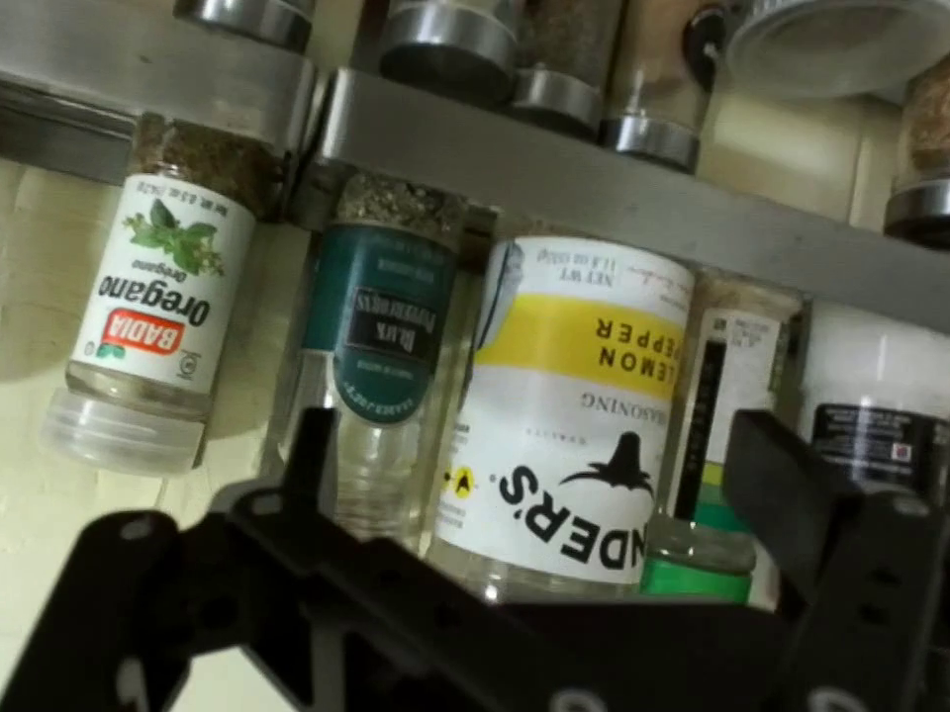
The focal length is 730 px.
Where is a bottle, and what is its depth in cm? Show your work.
Position in the image: (129, 411)
Endpoints: (95, 279), (229, 319)
Span in the image = √((229 - 95)² + (319 - 279)²) = 140 px
Actual span ≈ 4.0 cm
Distance = focal length × actual span / span in the image = 730 × 4.0 / 140 = 20.9 cm
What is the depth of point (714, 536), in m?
0.24
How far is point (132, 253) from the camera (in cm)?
20.9
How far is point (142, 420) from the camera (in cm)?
20.6
